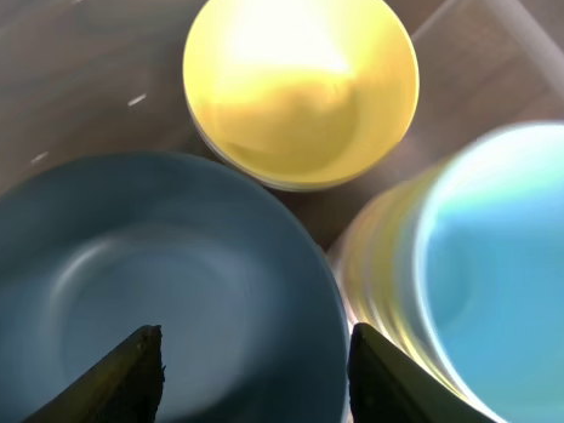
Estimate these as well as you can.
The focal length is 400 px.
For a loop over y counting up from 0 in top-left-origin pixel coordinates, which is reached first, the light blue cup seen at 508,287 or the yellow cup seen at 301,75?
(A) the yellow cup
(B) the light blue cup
(A) the yellow cup
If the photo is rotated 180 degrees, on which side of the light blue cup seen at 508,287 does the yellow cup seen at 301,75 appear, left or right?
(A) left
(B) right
(B) right
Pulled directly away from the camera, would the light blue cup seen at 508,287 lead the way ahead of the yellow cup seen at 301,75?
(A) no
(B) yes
(A) no
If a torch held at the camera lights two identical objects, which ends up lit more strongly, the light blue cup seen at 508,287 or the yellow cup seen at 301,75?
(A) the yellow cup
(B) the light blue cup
(B) the light blue cup
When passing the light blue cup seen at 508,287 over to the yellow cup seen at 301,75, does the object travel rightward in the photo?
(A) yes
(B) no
(B) no
